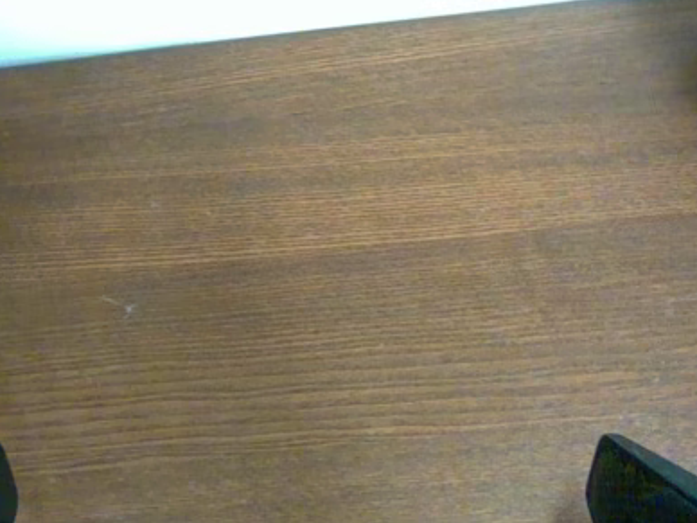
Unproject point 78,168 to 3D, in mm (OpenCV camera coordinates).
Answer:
(-165, -57, 344)

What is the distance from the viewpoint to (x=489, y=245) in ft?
1.092

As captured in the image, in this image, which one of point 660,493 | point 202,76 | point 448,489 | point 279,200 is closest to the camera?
point 660,493

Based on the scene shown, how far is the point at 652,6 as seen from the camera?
38.1 cm

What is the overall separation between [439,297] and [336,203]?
7.9cm

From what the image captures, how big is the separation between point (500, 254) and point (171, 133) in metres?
0.207

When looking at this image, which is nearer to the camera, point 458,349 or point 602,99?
point 458,349

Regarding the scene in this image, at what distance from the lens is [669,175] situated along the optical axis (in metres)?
0.347

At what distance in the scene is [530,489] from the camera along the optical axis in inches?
11.62

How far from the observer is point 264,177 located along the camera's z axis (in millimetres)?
343

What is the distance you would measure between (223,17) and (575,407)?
302 millimetres

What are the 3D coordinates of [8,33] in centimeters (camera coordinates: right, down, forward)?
(-20.9, -14.0, 34.1)

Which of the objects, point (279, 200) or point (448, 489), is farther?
point (279, 200)

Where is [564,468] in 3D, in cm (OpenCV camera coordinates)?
(10.8, 10.3, 29.9)

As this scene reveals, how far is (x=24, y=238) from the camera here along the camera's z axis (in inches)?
12.98

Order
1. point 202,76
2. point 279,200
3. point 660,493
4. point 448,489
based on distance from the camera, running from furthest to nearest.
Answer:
point 202,76, point 279,200, point 448,489, point 660,493

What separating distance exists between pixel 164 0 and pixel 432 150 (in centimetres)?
18.1

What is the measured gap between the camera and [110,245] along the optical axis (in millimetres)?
329

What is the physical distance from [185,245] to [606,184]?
0.244m

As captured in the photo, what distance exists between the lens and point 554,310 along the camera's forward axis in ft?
1.058

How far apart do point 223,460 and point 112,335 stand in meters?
0.093

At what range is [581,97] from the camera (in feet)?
1.186

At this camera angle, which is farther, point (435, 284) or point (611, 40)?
point (611, 40)
